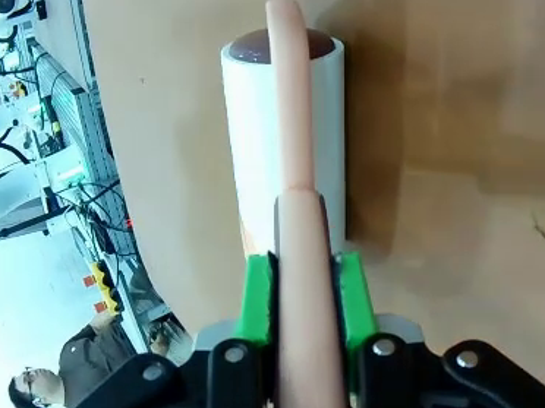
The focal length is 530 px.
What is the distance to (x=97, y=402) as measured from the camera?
0.348 ft

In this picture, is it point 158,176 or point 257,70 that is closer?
point 257,70

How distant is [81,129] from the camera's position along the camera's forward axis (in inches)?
57.15

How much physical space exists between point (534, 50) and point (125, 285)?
1695 mm

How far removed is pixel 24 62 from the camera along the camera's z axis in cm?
289.7

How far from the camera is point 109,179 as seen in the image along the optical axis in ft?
5.111

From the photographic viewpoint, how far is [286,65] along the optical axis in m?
0.155

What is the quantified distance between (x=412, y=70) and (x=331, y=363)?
4.06 inches

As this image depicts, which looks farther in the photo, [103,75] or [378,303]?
[103,75]

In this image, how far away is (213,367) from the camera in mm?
112

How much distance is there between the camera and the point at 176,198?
0.456 meters

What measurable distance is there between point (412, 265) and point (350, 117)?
0.212 feet

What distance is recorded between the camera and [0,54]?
2963 mm

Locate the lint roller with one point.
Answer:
(284, 120)

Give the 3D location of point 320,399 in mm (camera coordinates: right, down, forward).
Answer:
(10, 44, 113)

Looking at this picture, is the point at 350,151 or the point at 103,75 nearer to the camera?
the point at 350,151

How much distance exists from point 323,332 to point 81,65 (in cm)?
136.8

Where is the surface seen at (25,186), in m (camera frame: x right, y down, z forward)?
(-0.742, -0.044, 1.480)
